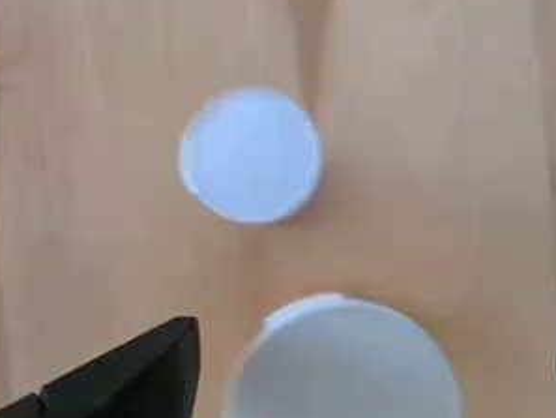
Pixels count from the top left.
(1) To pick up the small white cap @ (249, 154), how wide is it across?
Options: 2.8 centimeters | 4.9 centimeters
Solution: 2.8 centimeters
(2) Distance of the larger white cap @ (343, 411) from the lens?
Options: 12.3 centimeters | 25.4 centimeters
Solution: 12.3 centimeters
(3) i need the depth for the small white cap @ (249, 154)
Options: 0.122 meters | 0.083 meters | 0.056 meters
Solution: 0.122 meters
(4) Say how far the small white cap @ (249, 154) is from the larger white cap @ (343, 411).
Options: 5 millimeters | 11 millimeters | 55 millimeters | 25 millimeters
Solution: 55 millimeters
